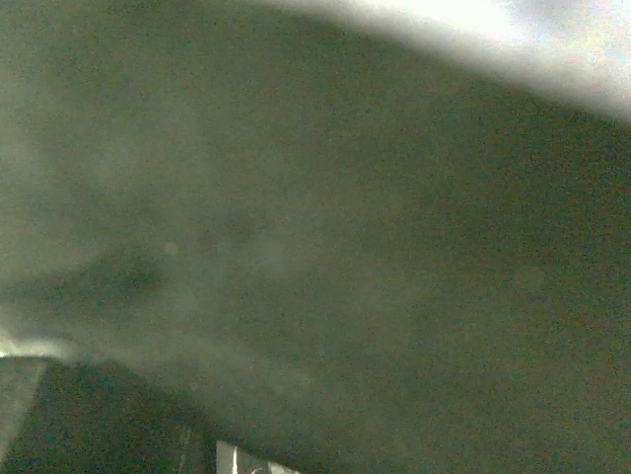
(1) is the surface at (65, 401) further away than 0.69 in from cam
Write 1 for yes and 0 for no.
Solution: 1
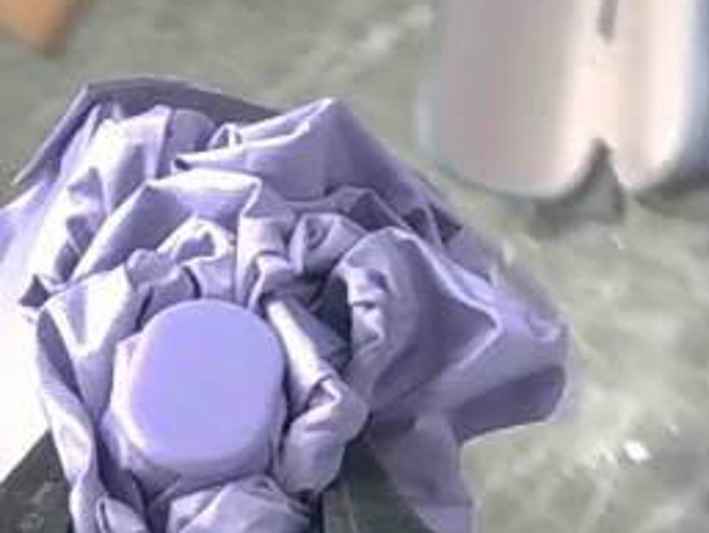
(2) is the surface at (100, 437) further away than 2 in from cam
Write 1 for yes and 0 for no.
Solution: 1
